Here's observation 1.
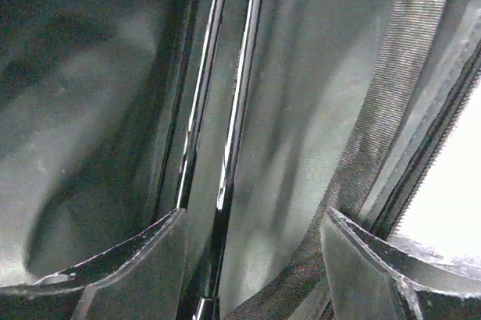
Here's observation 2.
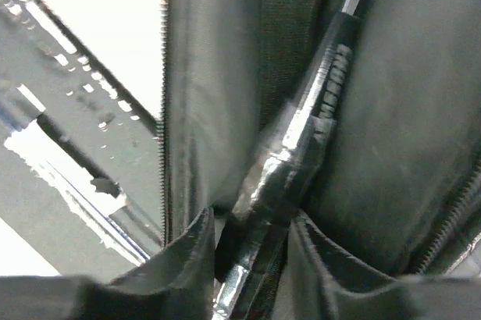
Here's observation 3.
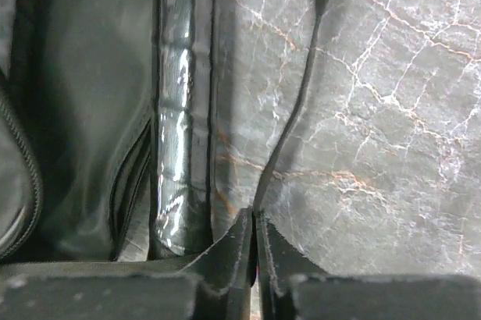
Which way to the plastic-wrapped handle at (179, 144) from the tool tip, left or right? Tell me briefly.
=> The answer is left.
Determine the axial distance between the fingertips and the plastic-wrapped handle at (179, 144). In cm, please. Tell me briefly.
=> That'd be 0.8cm.
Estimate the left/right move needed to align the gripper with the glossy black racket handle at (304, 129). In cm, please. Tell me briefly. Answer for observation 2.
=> 1.8cm to the right, approximately.
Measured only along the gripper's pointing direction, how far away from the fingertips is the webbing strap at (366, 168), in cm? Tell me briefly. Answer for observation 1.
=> Around 1.0cm forward.
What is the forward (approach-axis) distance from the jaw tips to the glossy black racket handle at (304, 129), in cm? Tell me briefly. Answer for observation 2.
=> Something like 1.0cm.
